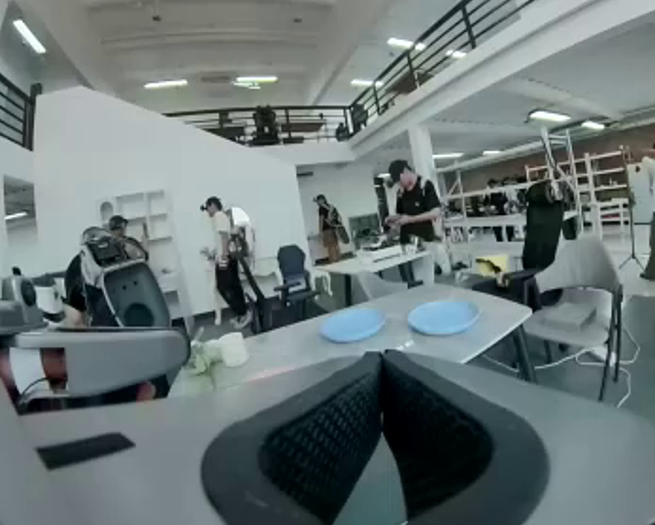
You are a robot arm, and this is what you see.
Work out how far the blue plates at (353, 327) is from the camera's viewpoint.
1.091 meters, roughly.
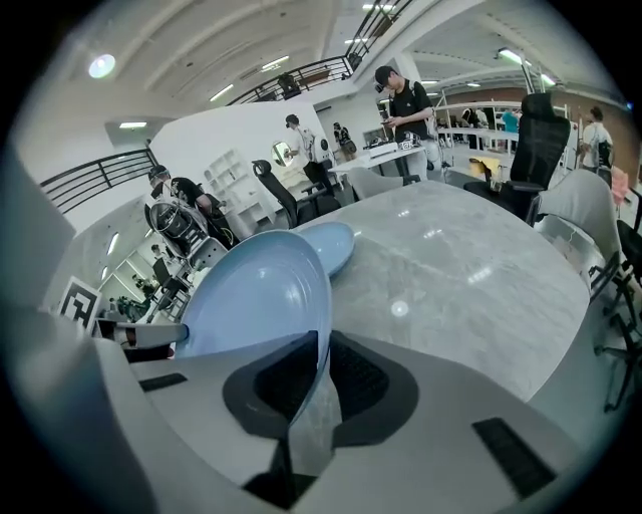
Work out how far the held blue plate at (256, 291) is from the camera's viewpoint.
0.181 meters, roughly.
